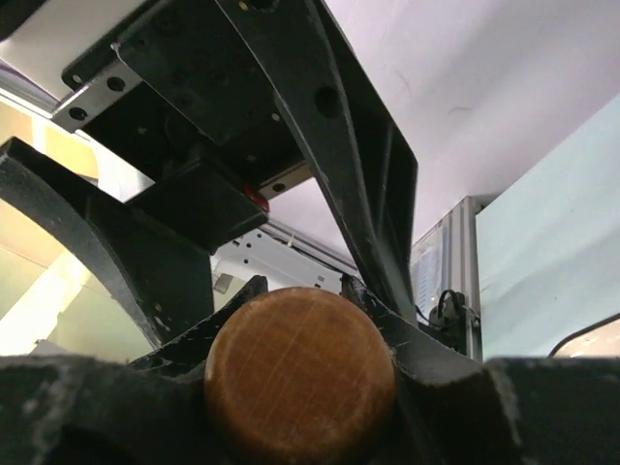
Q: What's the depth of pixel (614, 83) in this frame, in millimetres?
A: 563 millimetres
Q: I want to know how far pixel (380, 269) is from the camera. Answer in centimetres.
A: 12.8 centimetres
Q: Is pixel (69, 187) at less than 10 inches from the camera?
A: Yes
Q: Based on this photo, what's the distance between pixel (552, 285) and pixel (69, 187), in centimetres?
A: 46.7 centimetres
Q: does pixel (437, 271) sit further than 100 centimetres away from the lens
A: No
